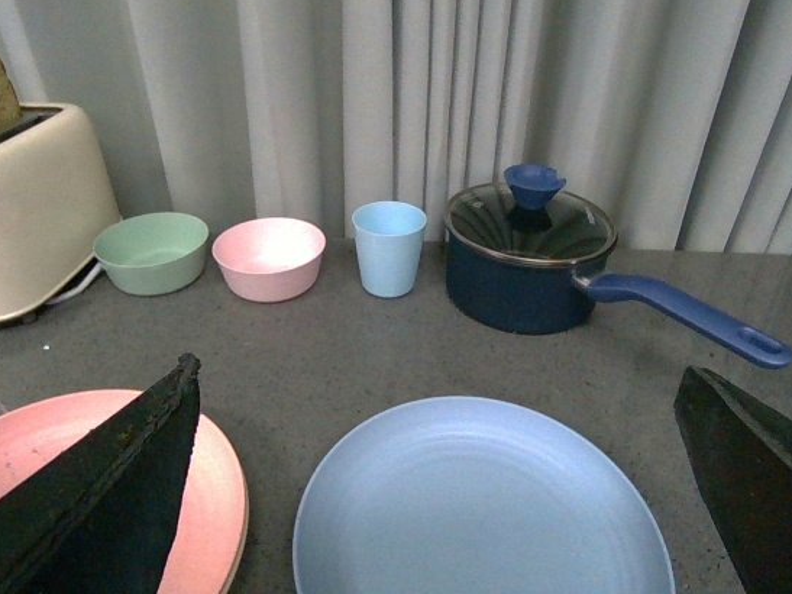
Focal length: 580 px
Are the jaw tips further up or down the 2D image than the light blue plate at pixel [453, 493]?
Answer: up
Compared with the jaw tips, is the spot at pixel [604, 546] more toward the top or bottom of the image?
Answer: bottom
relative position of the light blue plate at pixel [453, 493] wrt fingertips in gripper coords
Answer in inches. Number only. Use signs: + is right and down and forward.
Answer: (+1.5, +10.6, +7.2)
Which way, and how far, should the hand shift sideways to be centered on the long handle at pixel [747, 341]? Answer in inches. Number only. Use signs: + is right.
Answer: +9.9
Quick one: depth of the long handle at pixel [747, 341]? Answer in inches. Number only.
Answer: 16.2
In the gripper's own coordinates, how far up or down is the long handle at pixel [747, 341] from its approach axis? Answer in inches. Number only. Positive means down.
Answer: +7.5
